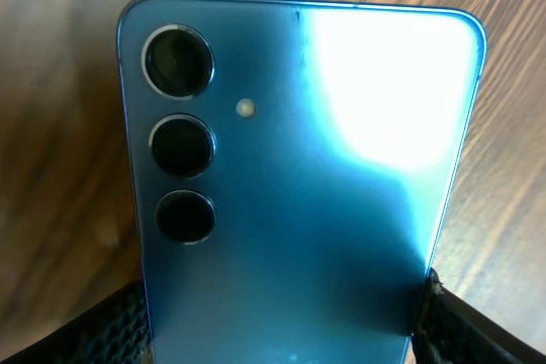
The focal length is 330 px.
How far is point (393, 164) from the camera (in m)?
0.07
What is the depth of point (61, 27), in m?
0.07
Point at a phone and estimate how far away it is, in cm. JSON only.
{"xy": [300, 100], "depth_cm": 6.9}
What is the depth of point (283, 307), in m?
0.09
